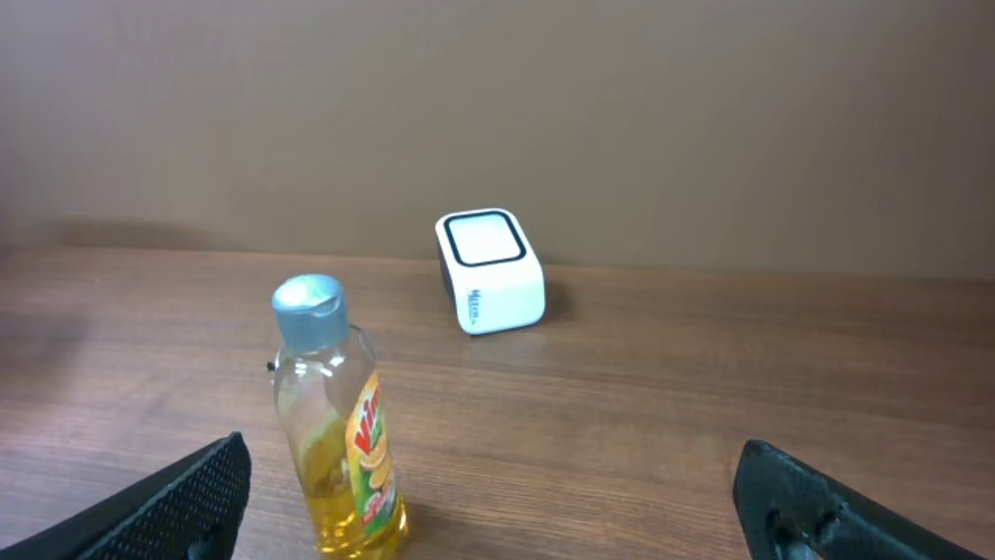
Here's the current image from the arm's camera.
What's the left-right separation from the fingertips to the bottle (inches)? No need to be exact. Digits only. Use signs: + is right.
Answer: -3
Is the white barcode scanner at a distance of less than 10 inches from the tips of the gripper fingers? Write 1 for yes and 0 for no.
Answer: 0
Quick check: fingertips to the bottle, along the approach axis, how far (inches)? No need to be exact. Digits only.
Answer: 4
